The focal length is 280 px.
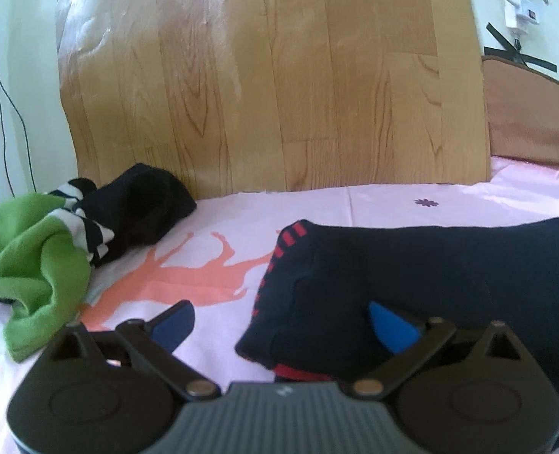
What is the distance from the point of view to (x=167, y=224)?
34.1cm

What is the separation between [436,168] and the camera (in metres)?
0.414

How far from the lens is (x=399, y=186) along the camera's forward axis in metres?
0.420

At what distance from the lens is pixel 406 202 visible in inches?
13.96

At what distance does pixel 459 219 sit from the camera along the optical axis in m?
0.293

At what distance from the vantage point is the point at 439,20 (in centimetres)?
31.2

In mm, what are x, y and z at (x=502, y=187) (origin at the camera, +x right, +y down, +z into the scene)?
(358, -67, 348)

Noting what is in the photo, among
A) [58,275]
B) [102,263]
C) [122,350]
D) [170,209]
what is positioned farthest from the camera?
[170,209]

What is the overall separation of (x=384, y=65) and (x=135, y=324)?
44.8cm

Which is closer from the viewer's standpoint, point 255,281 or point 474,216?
point 255,281

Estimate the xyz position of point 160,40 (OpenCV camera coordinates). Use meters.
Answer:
(-0.194, -0.304, 0.359)

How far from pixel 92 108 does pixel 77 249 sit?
338 mm

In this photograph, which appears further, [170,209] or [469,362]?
[170,209]

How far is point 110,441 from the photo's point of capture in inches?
1.41

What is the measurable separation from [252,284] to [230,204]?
8.20 inches

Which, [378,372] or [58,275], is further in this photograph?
[58,275]

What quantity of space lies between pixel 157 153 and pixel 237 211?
0.196 m

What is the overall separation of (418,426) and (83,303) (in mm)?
273

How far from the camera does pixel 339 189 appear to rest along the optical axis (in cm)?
42.8

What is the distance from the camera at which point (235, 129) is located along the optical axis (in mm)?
426

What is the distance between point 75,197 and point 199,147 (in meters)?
0.218

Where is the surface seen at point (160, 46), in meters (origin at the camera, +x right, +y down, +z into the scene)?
(-0.194, -0.295, 0.364)

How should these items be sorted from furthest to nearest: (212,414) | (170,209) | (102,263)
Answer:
1. (170,209)
2. (102,263)
3. (212,414)
